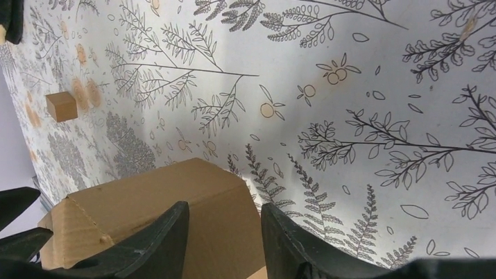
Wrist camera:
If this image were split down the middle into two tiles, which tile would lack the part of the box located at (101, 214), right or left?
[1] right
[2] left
1
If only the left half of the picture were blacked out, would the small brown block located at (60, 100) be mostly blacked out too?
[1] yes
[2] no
1
